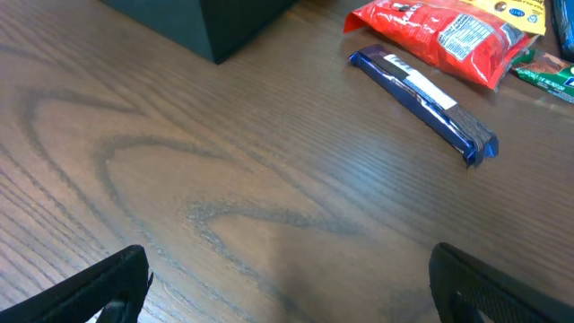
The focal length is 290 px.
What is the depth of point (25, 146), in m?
0.224
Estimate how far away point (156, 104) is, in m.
0.247
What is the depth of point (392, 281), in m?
0.177
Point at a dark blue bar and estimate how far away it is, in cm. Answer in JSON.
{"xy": [421, 94], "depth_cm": 23.0}
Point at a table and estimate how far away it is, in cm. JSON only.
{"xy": [224, 206], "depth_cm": 20.1}
